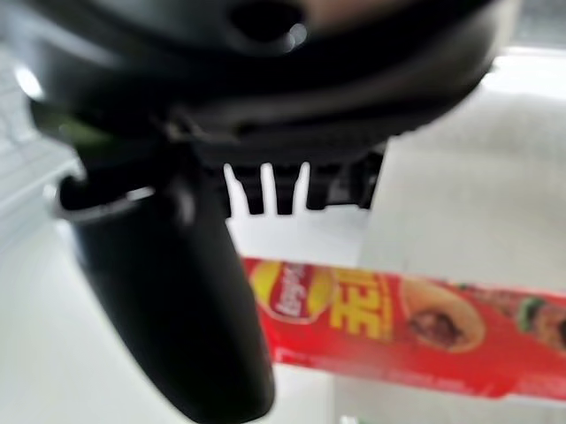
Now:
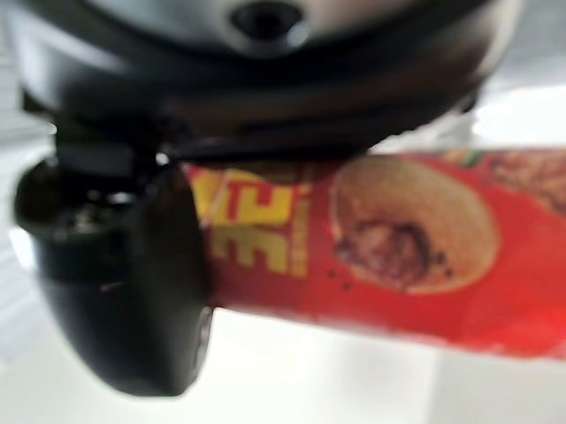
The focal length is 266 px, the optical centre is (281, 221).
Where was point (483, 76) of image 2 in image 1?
on the gripper
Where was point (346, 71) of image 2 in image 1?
on the gripper
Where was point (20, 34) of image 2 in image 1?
on the gripper
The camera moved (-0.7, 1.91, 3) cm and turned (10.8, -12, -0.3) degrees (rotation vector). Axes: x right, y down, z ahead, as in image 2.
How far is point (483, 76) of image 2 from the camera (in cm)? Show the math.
Match in image 1: it moves with the camera, so can't triangulate
Depth by eye ≈ 5.2 cm
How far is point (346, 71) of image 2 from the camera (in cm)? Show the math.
Match in image 1: it moves with the camera, so can't triangulate
Depth by eye ≈ 4.7 cm
